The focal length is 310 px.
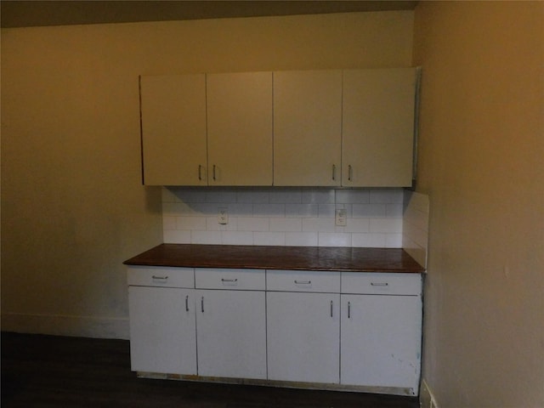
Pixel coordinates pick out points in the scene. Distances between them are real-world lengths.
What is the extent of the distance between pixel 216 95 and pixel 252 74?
29 cm

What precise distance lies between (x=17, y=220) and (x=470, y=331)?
3.46 meters

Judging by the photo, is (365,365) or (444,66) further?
(365,365)

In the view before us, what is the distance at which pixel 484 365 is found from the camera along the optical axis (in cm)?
126

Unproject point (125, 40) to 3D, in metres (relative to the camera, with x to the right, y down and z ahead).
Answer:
(-1.20, -1.34, 2.57)

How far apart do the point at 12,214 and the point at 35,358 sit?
1.24 m

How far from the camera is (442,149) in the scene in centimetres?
171

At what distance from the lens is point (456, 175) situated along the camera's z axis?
5.01ft

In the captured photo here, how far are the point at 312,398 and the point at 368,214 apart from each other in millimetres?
1352

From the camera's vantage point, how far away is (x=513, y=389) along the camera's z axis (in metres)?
1.07

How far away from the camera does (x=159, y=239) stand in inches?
106

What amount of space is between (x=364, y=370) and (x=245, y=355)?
0.78m

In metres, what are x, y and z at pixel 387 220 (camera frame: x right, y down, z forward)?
(0.90, 0.13, 2.47)

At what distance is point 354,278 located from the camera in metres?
1.99

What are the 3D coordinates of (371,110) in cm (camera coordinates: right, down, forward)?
(66, -62, 211)

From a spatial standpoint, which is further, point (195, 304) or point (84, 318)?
point (84, 318)

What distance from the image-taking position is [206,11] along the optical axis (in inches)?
92.6

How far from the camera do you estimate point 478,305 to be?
1.31m

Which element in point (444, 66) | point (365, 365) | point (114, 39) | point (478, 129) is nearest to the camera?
point (478, 129)

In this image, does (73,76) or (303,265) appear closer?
(303,265)

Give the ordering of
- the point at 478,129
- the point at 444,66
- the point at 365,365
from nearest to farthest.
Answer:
the point at 478,129, the point at 444,66, the point at 365,365

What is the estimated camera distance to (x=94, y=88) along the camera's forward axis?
263cm

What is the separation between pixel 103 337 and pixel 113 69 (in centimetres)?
232
